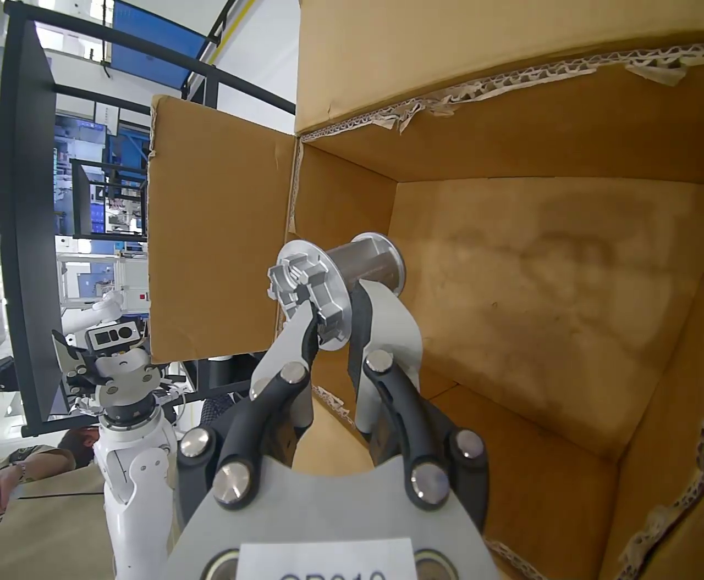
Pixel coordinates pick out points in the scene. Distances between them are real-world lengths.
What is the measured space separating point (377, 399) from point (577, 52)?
160 mm

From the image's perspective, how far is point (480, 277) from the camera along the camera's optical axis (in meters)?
0.274

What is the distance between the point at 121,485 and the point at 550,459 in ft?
1.602

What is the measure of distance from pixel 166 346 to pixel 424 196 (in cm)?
29.8

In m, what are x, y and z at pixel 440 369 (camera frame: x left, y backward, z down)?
(-0.111, -0.311, 0.094)

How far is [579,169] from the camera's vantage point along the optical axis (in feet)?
0.637

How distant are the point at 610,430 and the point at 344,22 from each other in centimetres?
38.3

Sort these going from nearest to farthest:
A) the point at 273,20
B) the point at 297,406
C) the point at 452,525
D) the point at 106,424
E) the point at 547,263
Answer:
the point at 452,525 < the point at 297,406 < the point at 547,263 < the point at 106,424 < the point at 273,20

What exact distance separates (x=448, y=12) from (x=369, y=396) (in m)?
0.197

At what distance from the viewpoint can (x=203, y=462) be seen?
66 millimetres

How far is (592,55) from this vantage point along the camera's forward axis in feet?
0.311

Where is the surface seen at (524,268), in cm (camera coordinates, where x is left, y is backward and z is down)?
(-16.9, -24.3, -1.9)

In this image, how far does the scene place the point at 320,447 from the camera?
0.751 feet

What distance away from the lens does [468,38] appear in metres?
0.124

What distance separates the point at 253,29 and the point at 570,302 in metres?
2.926

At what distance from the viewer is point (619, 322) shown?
194mm

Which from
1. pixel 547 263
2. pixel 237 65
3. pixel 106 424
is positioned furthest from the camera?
pixel 237 65

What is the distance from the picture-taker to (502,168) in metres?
0.228

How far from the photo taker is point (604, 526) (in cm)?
14.0

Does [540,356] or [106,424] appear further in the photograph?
[106,424]

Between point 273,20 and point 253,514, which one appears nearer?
point 253,514

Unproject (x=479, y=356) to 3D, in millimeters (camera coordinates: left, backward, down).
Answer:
(-142, -278, 71)

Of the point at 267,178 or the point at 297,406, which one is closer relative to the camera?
the point at 297,406
